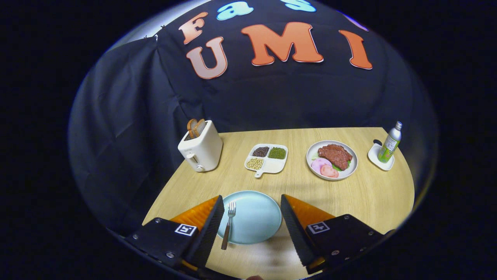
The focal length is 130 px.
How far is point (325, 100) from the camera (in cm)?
52.6
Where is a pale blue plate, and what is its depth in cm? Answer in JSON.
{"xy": [256, 221], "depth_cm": 30.1}
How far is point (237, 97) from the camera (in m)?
0.689
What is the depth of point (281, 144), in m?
0.588
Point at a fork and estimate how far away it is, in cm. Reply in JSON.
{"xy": [231, 205], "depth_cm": 36.0}
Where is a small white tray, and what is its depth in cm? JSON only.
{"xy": [273, 164], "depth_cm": 47.2}
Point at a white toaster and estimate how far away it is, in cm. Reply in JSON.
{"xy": [199, 149], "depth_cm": 45.1}
